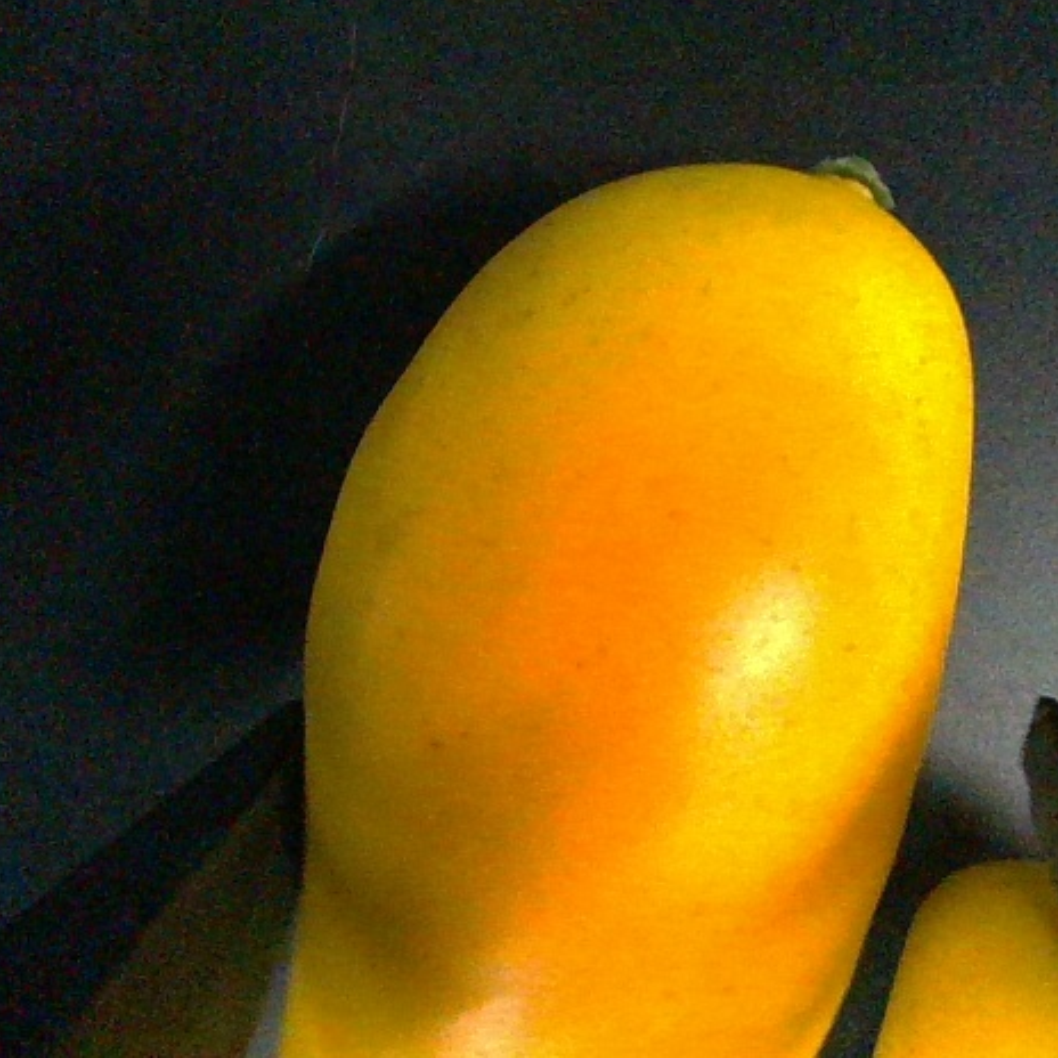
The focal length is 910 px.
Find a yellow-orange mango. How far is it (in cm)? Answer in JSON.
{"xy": [646, 486], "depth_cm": 6.6}
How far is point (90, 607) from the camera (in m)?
0.12
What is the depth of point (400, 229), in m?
0.11
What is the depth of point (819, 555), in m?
0.07
